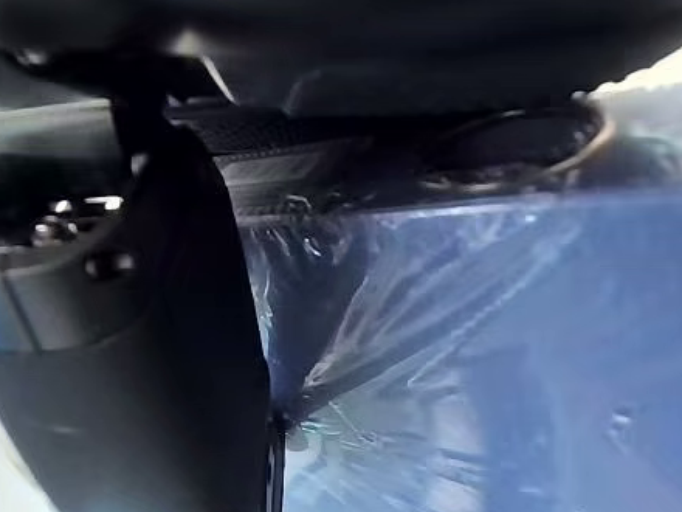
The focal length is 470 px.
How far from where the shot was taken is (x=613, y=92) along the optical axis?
77 mm

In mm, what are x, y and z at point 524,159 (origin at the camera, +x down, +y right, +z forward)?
(-15, 28, 73)

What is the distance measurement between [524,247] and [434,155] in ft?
0.068

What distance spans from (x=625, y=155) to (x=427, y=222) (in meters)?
0.029

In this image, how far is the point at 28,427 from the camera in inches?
2.40

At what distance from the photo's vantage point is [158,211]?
5.6 centimetres

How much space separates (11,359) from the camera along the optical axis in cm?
5.4

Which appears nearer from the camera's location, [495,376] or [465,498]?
[495,376]

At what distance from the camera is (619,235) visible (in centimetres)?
6.9

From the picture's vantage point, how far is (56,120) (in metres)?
0.052

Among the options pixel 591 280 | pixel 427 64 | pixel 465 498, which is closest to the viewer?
pixel 427 64

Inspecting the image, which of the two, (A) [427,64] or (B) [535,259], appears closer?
(A) [427,64]

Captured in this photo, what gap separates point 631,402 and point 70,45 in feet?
0.325

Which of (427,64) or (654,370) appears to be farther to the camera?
(654,370)

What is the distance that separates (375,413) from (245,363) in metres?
0.043

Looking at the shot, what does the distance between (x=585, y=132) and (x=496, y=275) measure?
2.5cm

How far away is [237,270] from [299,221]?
16mm

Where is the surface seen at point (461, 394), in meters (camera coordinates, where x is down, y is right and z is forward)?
(0.028, 0.024, 0.094)

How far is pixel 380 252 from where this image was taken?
0.266ft

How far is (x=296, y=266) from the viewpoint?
8.8cm

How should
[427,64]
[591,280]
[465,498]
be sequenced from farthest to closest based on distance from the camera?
[465,498] > [591,280] > [427,64]

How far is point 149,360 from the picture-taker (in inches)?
2.30

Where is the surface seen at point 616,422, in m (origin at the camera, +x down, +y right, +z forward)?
(0.030, 0.050, 0.087)
